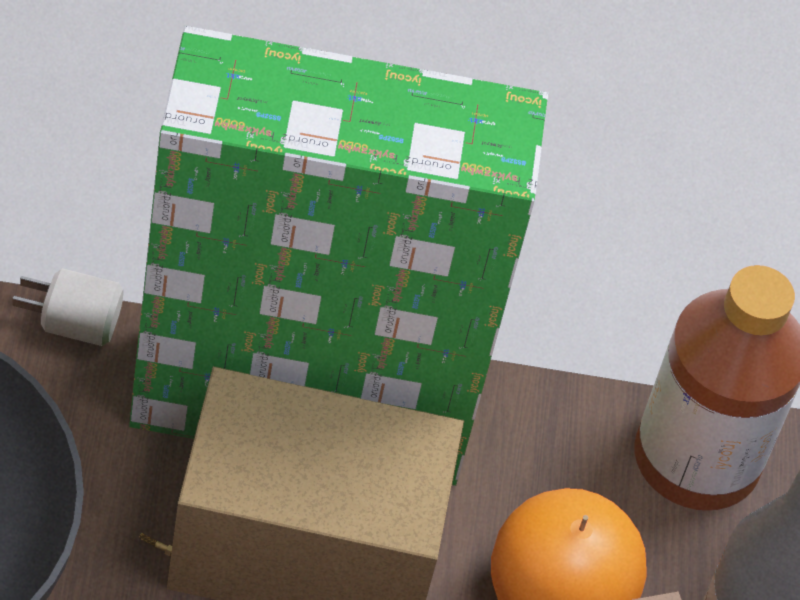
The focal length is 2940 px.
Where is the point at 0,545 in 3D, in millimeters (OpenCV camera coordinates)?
(-183, 113, 1348)

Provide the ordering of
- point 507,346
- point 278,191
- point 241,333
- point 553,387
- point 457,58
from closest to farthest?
1. point 278,191
2. point 241,333
3. point 553,387
4. point 507,346
5. point 457,58

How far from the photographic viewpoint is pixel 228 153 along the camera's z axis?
123.1cm

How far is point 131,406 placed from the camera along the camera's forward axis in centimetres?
139.2

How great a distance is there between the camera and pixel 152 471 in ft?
4.575

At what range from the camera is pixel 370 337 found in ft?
4.340

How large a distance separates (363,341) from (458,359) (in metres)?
0.044

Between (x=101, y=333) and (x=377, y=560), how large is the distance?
0.656 feet

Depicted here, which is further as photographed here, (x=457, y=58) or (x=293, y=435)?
(x=457, y=58)

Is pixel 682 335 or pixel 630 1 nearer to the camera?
pixel 682 335

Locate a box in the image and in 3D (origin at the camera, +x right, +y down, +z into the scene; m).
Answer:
(331, 228), at (-0.029, -0.031, 1.263)

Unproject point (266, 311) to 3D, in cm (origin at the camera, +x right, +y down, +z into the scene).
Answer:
(-6.0, 0.5, 131.7)

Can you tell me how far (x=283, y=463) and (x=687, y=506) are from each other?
0.723ft

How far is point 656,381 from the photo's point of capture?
139.7cm

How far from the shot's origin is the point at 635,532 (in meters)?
1.345

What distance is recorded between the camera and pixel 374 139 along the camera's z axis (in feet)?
4.059

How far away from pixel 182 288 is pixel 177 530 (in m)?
0.108

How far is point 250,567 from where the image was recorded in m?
1.330

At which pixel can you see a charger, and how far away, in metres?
(76,305), 1.416 metres
